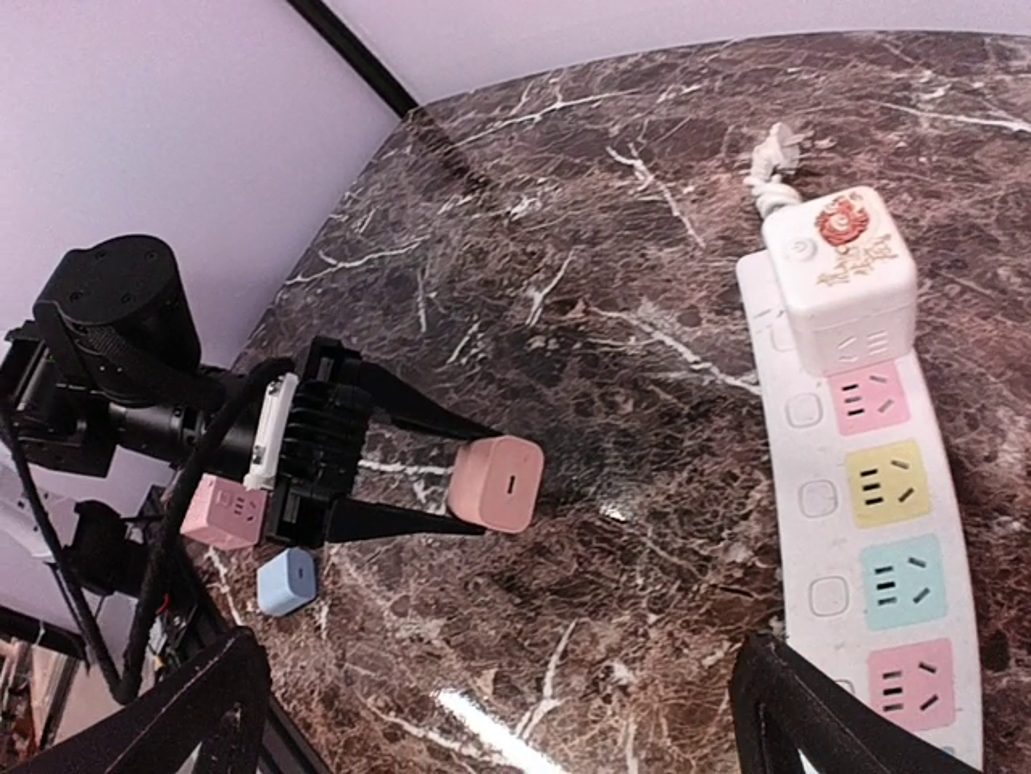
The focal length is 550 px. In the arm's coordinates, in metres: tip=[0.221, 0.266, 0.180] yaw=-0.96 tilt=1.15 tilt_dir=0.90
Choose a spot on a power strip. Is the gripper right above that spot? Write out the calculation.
Power strip: at (878, 597)
Where the gripper would land: (710, 689)
Error right in the image ≈ 0.080 m
Error up in the image ≈ 0.020 m
Image right, in the arm's axes = (cos(yaw), sin(yaw)) = (cos(-0.96), sin(-0.96)) = (0.574, -0.819)
Image up, in the arm's axes = (-sin(yaw), cos(yaw)) = (0.819, 0.574)
Move = error right · image right + error up · image up = 0.080 · (0.574, -0.819) + 0.020 · (0.819, 0.574) = (0.062, -0.054) m
Target = tip + move = (0.221, 0.266) + (0.062, -0.054) = (0.283, 0.212) m
Distance to move = √(0.062² + (-0.054)²) = 0.082 m
Lined up (within 0.02 m)? 0.082 ≥ 0.02, so no
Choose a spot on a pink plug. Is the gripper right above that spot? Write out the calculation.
Pink plug: at (495, 479)
Where the gripper would land: (710, 689)
Error right in the image ≈ -0.064 m
Error up in the image ≈ 0.095 m
Image right, in the arm's axes = (cos(yaw), sin(yaw)) = (cos(-0.96), sin(-0.96)) = (0.574, -0.819)
Image up, in the arm's axes = (-sin(yaw), cos(yaw)) = (0.819, 0.574)
Move = error right · image right + error up · image up = -0.064 · (0.574, -0.819) + 0.095 · (0.819, 0.574) = (0.041, 0.107) m
Target = tip + move = (0.221, 0.266) + (0.041, 0.107) = (0.262, 0.373) m
Distance to move = √(0.041² + 0.107²) = 0.115 m
Lined up (within 0.02 m)? 0.115 ≥ 0.02, so no
